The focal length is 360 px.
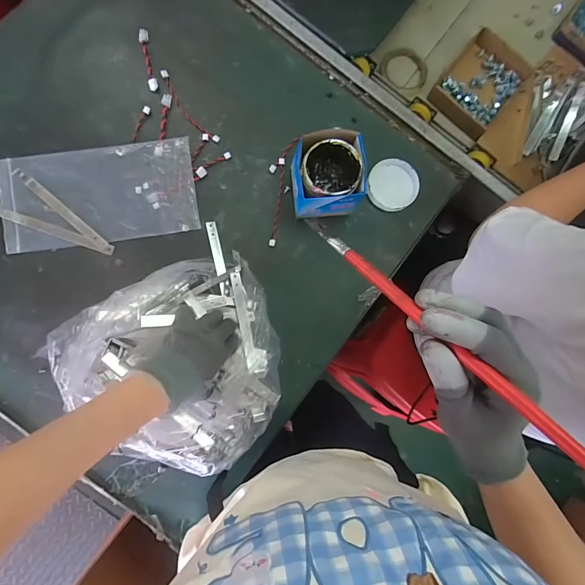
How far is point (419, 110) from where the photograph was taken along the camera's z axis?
66.4cm

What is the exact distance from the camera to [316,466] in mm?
370

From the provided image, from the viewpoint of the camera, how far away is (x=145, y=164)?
0.580m

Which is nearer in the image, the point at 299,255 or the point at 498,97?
the point at 299,255

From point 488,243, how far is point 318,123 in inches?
13.84

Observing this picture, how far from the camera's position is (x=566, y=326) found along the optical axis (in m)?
0.361

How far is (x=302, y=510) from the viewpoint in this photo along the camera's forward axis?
0.853 ft

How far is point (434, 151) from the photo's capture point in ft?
2.086

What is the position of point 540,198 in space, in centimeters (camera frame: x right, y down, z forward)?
(35.6, -13.5, 51.0)

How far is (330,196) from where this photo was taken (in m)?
0.510

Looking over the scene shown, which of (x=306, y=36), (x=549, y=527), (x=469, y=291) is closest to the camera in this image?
(x=549, y=527)

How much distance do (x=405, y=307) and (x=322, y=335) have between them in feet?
1.081

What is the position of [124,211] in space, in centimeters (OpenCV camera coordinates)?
(-27.2, -13.1, 57.6)

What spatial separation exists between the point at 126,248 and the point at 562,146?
86.2cm

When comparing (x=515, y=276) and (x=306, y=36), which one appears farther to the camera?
(x=306, y=36)

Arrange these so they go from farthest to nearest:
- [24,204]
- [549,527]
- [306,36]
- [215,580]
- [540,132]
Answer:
1. [540,132]
2. [306,36]
3. [24,204]
4. [549,527]
5. [215,580]

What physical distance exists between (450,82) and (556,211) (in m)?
0.393

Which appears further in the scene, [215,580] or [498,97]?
[498,97]

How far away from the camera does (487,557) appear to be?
0.222 meters

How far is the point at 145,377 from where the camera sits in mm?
362

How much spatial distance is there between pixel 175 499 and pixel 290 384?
0.816 feet

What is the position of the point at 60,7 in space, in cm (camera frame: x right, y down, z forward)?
(-38.7, -47.5, 59.3)

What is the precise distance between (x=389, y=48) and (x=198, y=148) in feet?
1.489
